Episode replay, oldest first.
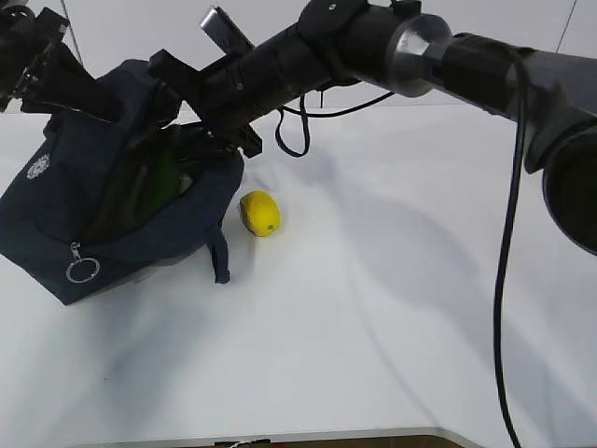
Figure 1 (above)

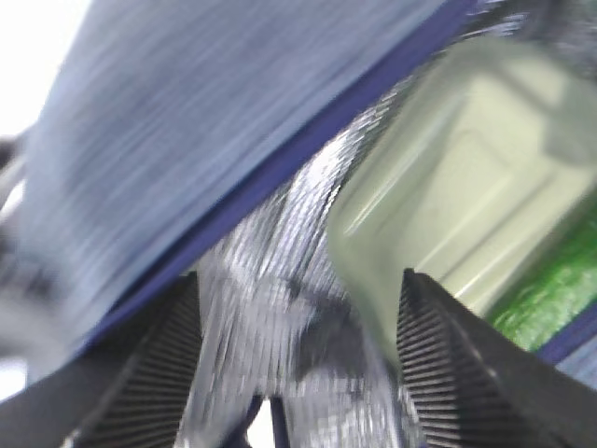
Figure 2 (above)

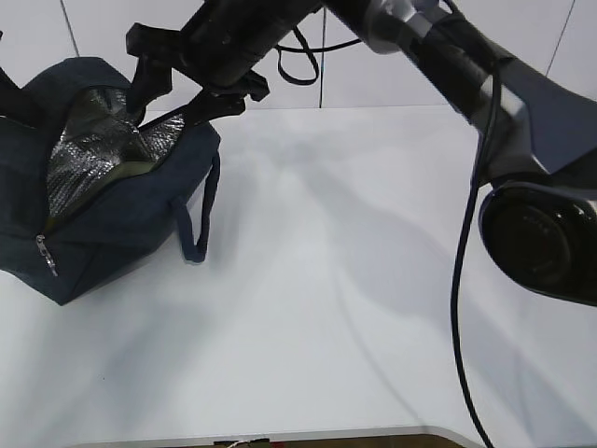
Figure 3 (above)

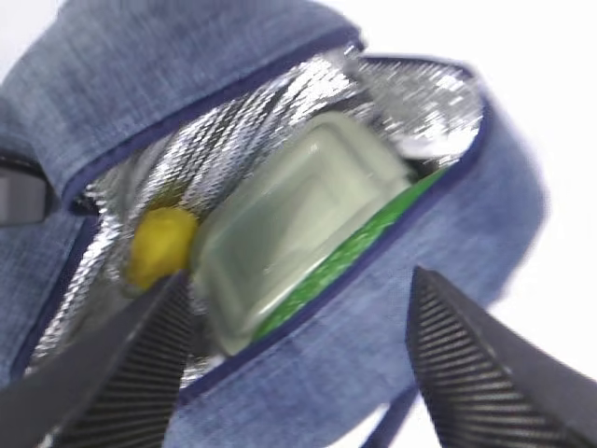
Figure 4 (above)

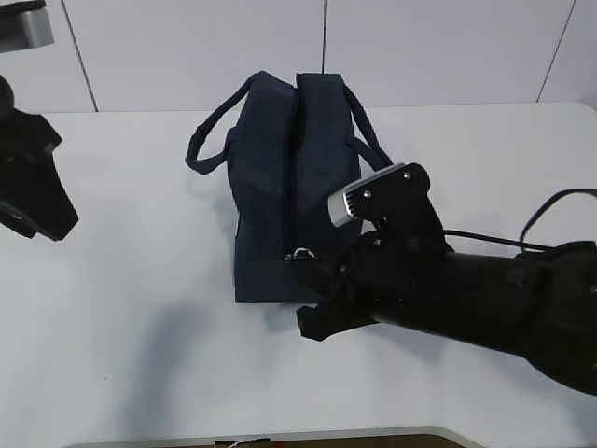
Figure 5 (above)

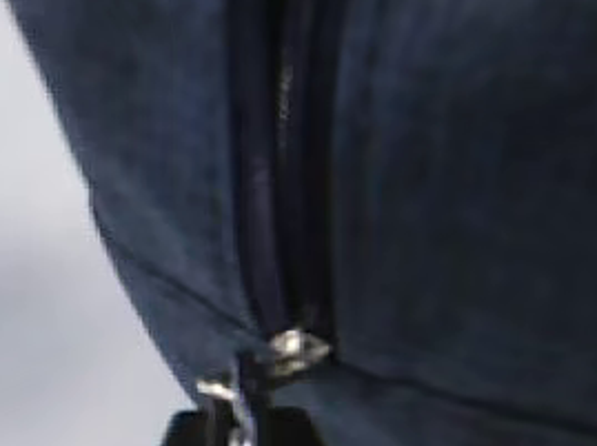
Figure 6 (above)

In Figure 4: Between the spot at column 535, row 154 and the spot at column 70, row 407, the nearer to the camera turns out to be the spot at column 70, row 407.
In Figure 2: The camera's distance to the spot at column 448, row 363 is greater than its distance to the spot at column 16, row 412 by 2.4 cm.
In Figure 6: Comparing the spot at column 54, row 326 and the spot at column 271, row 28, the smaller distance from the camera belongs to the spot at column 271, row 28.
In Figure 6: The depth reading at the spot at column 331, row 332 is 12.3 cm.
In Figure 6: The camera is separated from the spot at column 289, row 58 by 10.0 cm.
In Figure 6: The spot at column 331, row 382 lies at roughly 13.2 cm from the camera.
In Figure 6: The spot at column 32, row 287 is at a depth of 26.3 cm.
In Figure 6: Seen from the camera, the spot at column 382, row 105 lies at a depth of 9.4 cm.
